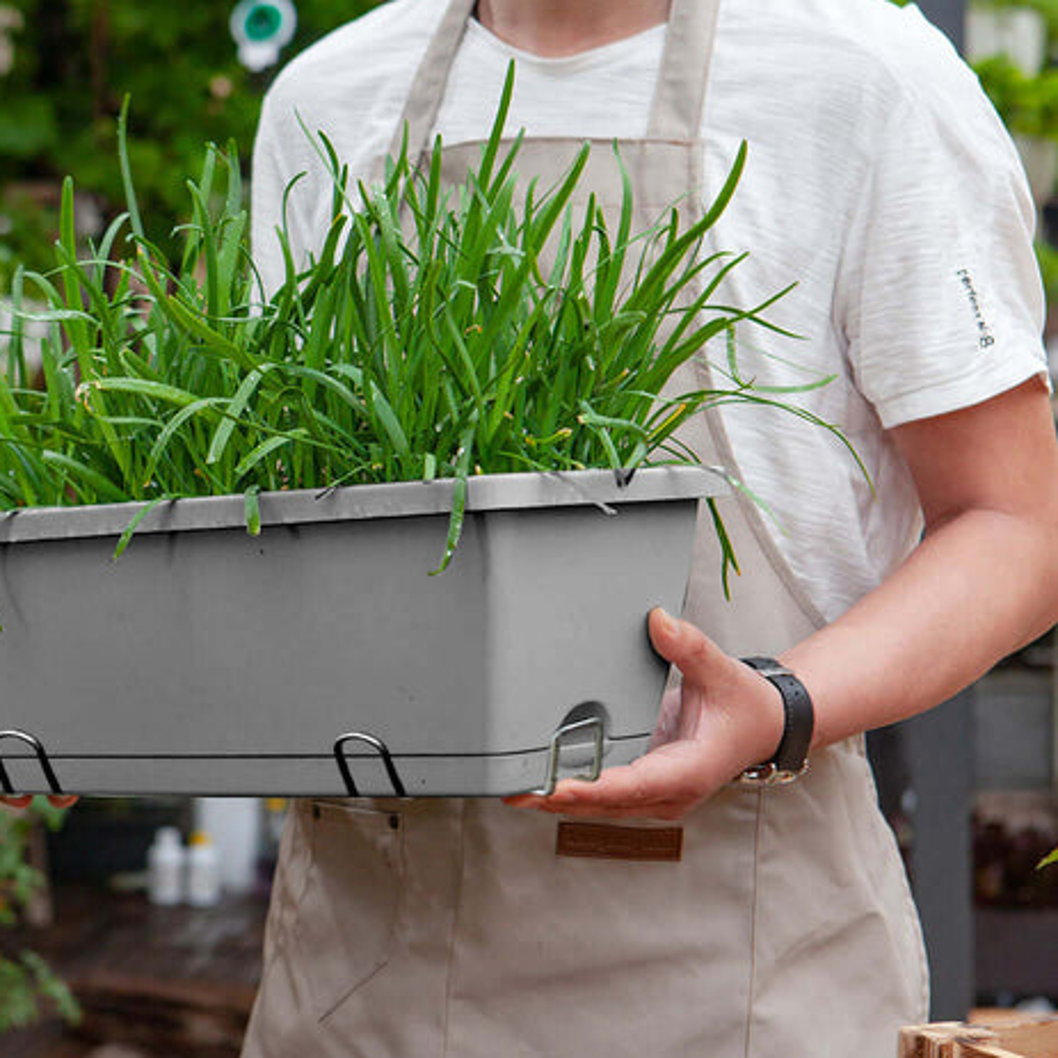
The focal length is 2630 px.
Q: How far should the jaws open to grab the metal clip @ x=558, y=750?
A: approximately 0.03 m
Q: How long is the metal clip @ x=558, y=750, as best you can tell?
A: approximately 0.05 m
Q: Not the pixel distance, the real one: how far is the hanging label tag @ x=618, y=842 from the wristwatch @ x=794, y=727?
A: approximately 0.17 m
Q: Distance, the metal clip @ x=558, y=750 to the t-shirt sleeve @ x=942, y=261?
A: approximately 0.40 m
